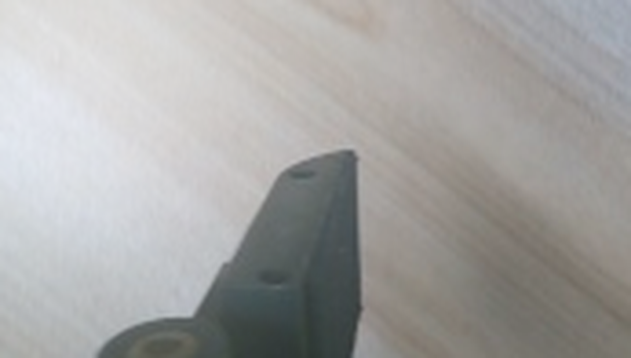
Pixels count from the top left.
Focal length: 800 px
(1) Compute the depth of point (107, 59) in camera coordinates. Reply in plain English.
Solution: Point (107, 59) sits about 14.7 centimeters away.
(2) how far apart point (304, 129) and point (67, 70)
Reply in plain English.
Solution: About 4.3 centimeters, straight-line.
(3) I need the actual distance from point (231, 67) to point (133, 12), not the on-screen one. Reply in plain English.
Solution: About 2.0 centimeters apart.
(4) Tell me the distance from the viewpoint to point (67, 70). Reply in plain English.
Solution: I'd say 14.8 centimeters.
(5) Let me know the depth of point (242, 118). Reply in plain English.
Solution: Looks like 14.3 centimeters.
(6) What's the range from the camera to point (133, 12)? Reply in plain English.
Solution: I'd say 14.7 centimeters.
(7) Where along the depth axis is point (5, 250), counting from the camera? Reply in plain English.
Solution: 14.9 centimeters or so.
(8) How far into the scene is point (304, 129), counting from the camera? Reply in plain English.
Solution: I'd say 14.1 centimeters.
